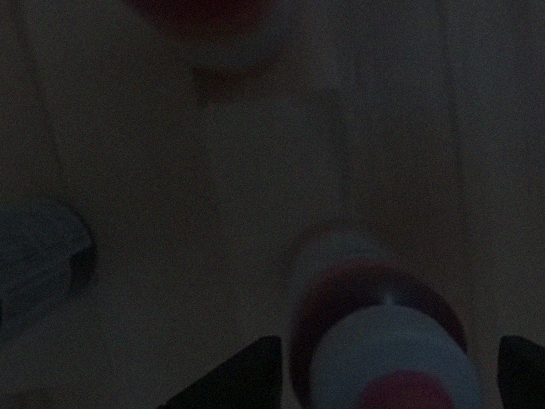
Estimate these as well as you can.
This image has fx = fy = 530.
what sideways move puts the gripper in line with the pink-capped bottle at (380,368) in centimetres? left 0.4cm
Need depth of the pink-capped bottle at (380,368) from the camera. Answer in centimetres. approximately 8.2cm
